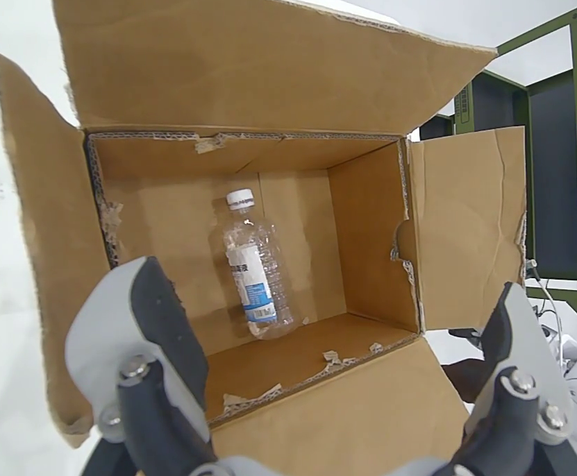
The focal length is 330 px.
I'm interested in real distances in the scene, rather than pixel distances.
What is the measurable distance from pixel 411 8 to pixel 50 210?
1.765 metres

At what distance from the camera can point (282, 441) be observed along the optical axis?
0.260m

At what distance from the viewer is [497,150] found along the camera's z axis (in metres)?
0.343

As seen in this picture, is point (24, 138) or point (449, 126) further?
point (449, 126)

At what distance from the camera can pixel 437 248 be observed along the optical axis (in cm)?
37.2

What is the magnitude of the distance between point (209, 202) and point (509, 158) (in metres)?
0.352

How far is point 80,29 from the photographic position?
6.62 inches

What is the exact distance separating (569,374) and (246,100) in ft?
1.449

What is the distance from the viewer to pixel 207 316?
421mm

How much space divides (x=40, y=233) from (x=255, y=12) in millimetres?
146

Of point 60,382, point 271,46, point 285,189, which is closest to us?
point 60,382

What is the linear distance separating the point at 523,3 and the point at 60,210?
106.74 inches

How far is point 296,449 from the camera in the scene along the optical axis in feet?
0.845

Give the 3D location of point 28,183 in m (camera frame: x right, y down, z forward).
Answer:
(-0.094, -0.020, 0.130)

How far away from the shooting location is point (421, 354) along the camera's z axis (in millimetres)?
358

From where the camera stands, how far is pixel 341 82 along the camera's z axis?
25.4 centimetres

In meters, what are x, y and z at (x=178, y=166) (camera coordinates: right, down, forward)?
(-0.111, -0.072, 0.358)

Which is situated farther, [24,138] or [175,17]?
[175,17]

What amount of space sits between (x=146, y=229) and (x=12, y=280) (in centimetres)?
13.5

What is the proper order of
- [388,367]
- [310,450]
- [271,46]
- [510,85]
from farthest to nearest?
[510,85], [388,367], [310,450], [271,46]

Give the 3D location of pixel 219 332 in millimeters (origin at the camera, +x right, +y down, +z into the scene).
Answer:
(-87, 120, 426)

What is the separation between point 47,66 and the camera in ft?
1.211

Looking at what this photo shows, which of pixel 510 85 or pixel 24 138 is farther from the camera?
pixel 510 85
